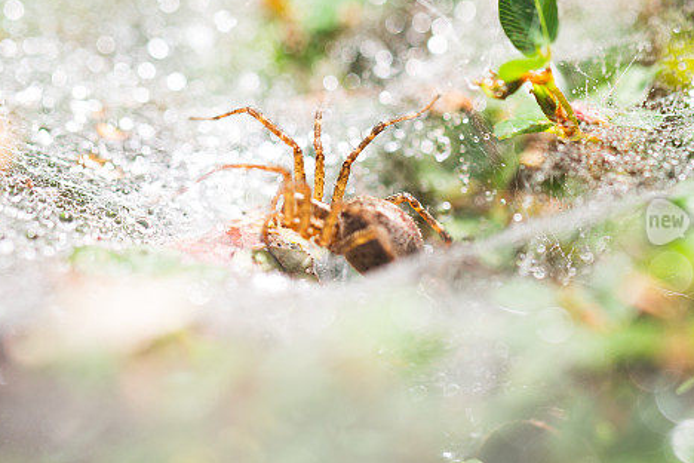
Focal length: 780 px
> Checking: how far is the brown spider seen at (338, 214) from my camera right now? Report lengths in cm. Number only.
8.0
